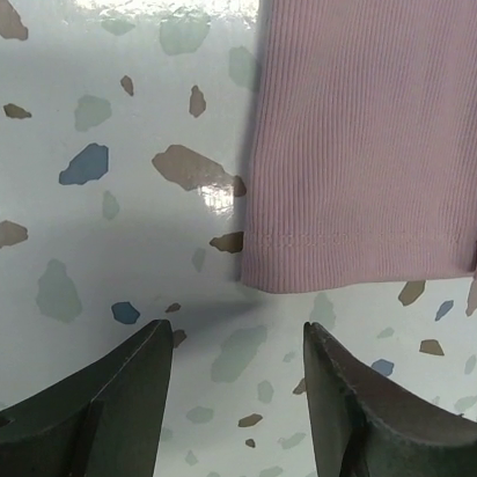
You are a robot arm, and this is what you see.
What distance is the pink cloth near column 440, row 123 from the robot's fingertips, in centimetres?
=> 10.7
